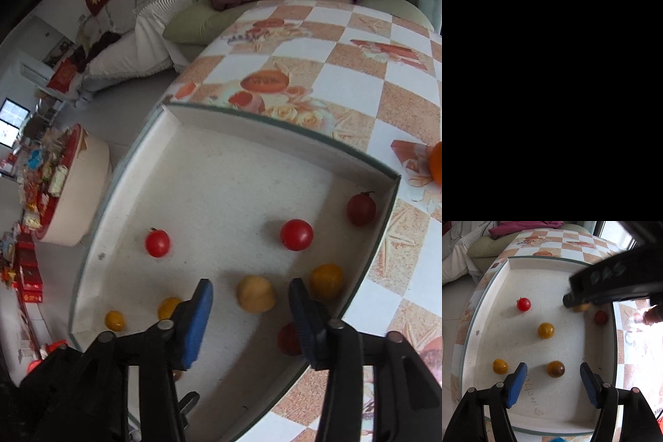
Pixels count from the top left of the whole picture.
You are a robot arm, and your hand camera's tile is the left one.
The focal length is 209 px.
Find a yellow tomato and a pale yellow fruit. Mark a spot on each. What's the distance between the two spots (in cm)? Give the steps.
Yellow tomato: pixel (326, 281), depth ≈ 11.1 cm
Pale yellow fruit: pixel (256, 294), depth ≈ 11.7 cm
Gap in the image plane ≈ 4.1 cm
Depth gap = 11.7 − 11.1 = 0.6 cm
Distance = √(gap in the image plane² + depth gap²) = √(4.1² + 0.6²) = 4.1 cm
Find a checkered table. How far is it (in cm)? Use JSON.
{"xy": [407, 245], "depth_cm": 11.5}
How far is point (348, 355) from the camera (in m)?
0.05
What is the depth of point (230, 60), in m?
0.20
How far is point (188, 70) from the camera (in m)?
0.22
